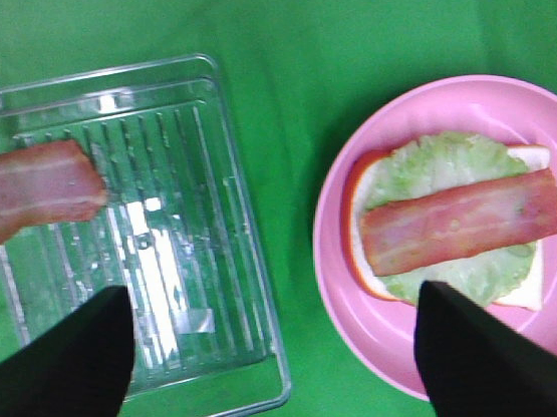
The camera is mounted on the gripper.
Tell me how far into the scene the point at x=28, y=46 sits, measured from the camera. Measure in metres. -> The point at x=28, y=46 sits about 0.289 metres away.
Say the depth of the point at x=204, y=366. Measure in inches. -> 12.8 inches.
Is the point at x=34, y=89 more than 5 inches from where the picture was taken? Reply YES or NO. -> YES
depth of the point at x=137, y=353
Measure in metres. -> It's roughly 0.318 metres from the lens.
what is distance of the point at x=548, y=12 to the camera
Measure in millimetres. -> Depth: 335 millimetres.
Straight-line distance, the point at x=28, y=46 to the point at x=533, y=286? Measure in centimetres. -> The distance is about 34.6 centimetres.
